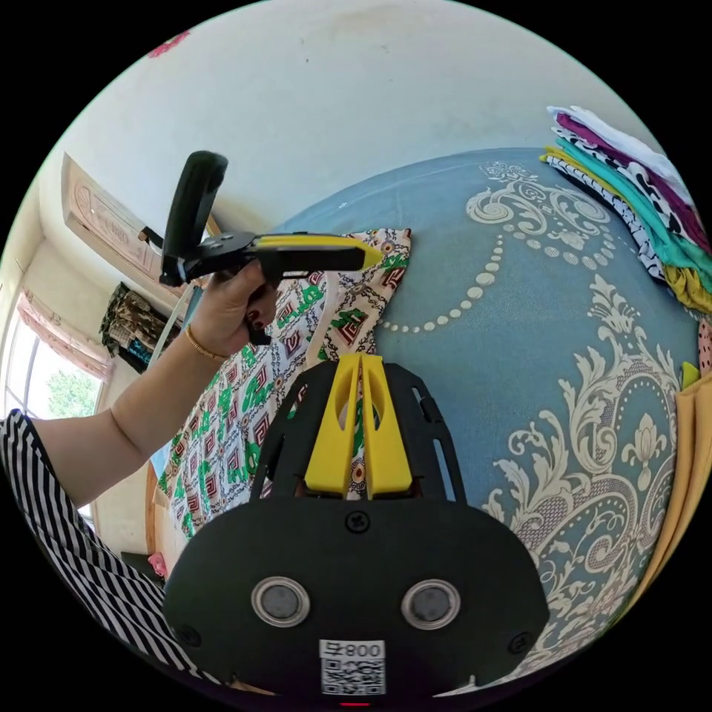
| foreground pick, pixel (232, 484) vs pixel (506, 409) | pixel (506, 409) |
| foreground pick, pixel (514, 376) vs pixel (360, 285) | pixel (514, 376) |
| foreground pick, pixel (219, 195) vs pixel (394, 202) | pixel (394, 202) |
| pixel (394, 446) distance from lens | 71 mm |
